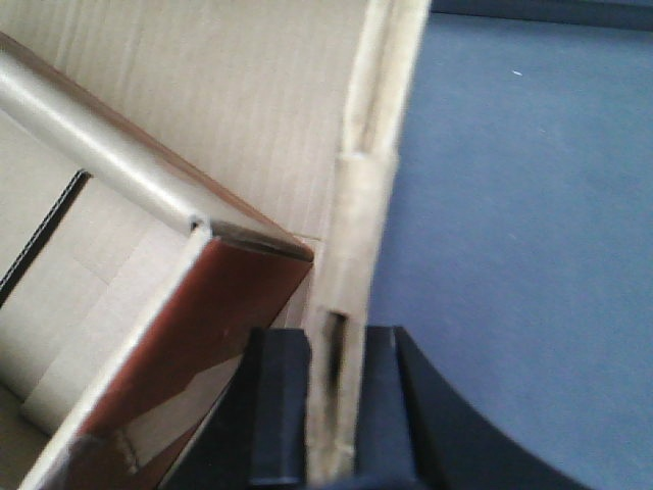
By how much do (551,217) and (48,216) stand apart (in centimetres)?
49.3

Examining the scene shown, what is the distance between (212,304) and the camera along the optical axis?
0.142 m

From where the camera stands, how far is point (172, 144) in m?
0.278

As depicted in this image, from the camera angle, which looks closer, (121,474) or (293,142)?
(121,474)

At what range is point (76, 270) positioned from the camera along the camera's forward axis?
0.274 metres

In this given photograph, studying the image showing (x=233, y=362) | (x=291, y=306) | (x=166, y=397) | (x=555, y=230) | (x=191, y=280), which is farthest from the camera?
(x=555, y=230)

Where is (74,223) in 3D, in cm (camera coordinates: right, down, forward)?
(-13.8, -0.3, 27.8)

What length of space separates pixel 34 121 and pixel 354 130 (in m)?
0.106

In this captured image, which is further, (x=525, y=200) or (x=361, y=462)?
(x=525, y=200)

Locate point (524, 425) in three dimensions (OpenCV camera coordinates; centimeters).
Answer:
(18.3, 18.1, 46.7)

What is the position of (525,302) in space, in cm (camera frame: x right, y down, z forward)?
(20.5, 7.6, 52.0)

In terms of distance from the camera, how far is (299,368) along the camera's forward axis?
0.303 ft

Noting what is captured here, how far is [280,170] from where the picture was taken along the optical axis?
26.8cm

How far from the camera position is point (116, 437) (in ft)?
0.444

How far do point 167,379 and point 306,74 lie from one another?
7.15 inches

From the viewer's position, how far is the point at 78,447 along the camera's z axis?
120 millimetres

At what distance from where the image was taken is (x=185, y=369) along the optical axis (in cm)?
15.1

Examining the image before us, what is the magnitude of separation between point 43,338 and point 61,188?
0.082 meters

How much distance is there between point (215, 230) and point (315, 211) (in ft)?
0.495

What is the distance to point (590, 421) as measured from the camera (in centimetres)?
45.7

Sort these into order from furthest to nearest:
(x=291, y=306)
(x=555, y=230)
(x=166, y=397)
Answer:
(x=555, y=230)
(x=291, y=306)
(x=166, y=397)

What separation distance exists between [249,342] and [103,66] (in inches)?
9.64

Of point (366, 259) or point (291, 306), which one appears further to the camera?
point (291, 306)
